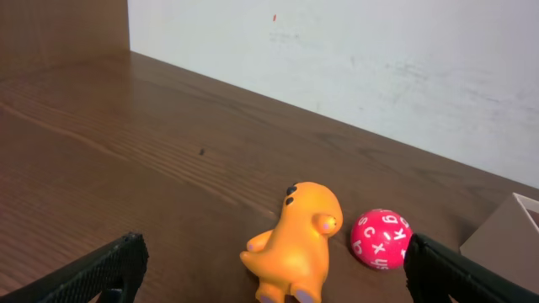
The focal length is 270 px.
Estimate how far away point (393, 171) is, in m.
0.49
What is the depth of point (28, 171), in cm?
31.0
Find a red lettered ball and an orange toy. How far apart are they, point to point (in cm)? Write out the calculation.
Red lettered ball: pixel (381, 230), depth: about 28.3 cm
Orange toy: pixel (287, 256), depth: about 22.1 cm
Difference in the image plane: about 10.1 cm
Depth difference = 28.3 - 22.1 = 6.2 cm
Distance = sqrt(difference in the image plane^2 + depth difference^2) = sqrt(10.1^2 + 6.2^2) = 11.9 cm
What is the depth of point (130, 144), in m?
0.39
